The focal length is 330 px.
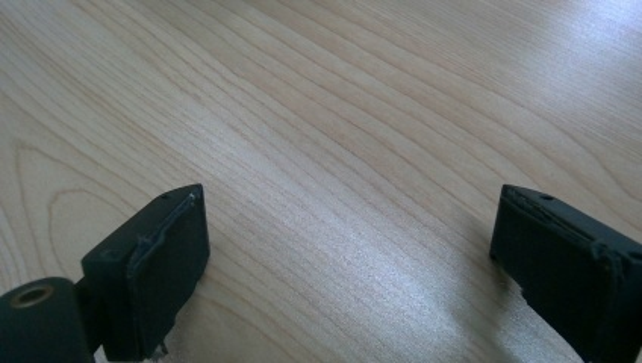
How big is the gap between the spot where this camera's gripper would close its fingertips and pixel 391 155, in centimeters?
2.3

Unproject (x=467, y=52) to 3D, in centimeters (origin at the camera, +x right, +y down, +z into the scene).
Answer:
(6.3, -5.5, 14.0)

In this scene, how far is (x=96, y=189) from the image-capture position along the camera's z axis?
4.38 inches

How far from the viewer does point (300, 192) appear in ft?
0.361

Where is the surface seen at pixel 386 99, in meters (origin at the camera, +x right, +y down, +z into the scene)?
(0.026, -0.032, 0.129)

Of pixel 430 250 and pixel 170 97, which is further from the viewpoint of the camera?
pixel 170 97

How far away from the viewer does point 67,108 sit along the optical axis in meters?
0.128

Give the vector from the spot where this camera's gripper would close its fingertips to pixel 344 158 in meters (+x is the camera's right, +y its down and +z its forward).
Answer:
(0.000, -0.015, 0.004)

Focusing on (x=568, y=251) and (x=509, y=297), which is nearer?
(x=568, y=251)

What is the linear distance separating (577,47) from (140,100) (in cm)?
18.5

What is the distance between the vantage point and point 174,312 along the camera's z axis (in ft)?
0.235

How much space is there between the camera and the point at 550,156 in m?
0.116

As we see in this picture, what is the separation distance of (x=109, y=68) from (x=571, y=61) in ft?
0.639

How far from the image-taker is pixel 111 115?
4.96 inches

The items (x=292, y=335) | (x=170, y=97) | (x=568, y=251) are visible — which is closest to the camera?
(x=568, y=251)

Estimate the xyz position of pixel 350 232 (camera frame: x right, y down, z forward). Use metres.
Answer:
(0.009, 0.016, 0.104)

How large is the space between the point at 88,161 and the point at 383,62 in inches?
4.69

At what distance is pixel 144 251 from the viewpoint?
0.200 ft

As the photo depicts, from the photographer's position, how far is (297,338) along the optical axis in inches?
3.54

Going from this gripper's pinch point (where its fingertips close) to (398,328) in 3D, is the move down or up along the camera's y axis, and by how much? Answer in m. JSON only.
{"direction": "down", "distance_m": 0.034}

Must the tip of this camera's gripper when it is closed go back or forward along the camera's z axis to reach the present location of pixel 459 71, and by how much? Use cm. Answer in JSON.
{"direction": "forward", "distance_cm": 2.3}

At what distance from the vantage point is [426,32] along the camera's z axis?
0.146 m

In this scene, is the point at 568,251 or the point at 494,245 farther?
the point at 494,245

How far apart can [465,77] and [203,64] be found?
109mm

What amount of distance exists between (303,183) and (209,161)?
1.36 inches

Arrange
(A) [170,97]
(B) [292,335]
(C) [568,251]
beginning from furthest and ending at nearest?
(A) [170,97] → (B) [292,335] → (C) [568,251]

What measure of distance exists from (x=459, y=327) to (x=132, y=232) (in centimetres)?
8.6
